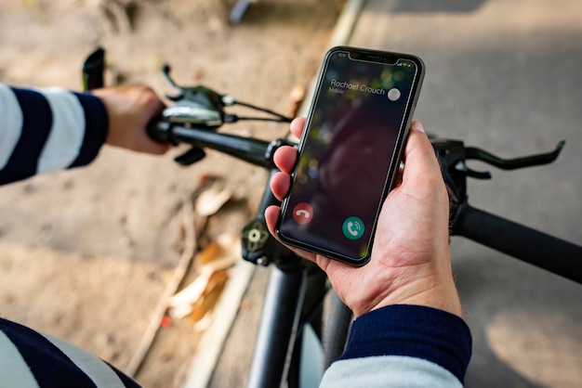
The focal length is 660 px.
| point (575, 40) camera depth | 143 centimeters |
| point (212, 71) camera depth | 166 centimeters |
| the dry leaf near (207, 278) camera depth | 125 centimeters |
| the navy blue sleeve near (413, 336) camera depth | 55 centimeters |
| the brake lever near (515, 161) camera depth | 68 centimeters |
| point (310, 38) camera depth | 168 centimeters |
